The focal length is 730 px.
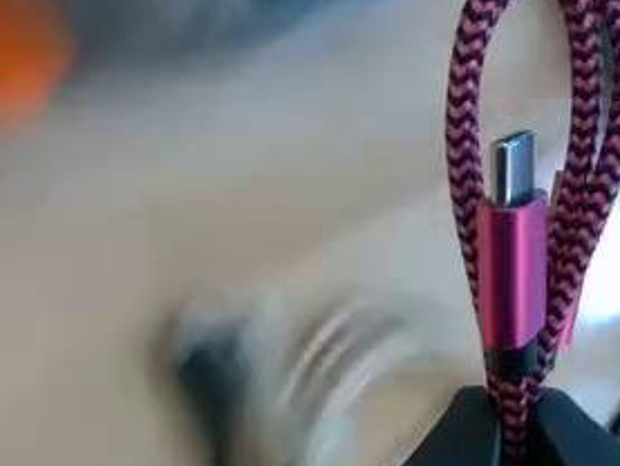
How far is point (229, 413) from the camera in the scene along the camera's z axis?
0.27 meters

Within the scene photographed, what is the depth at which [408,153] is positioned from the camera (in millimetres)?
389

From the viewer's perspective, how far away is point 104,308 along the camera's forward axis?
0.858ft

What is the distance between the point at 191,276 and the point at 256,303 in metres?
0.03

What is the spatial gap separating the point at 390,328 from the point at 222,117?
0.394ft

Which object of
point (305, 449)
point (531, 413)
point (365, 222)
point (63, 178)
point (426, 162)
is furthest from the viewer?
point (426, 162)

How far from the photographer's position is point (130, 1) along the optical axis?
12.09 inches

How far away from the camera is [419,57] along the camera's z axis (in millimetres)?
420

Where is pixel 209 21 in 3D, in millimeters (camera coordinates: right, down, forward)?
(-41, -90, 329)

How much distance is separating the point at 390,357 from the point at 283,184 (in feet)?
0.30

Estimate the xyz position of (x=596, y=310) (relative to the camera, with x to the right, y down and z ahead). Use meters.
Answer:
(0.194, 0.052, 0.466)

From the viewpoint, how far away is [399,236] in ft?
1.20

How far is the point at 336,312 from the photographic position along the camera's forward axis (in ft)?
1.06

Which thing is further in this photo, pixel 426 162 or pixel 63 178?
pixel 426 162

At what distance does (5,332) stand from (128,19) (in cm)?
13.3

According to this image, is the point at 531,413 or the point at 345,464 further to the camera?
the point at 345,464

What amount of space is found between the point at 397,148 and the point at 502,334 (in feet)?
1.00

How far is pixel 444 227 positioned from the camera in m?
0.39

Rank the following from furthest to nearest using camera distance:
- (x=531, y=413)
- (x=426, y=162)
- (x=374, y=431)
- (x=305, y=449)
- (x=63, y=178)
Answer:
(x=426, y=162) → (x=374, y=431) → (x=305, y=449) → (x=63, y=178) → (x=531, y=413)

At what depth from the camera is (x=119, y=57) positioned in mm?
297

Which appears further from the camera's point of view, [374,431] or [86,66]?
[374,431]

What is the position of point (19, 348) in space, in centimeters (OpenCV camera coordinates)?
(-8.9, 3.7, 24.1)

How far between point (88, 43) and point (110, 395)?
0.13 meters
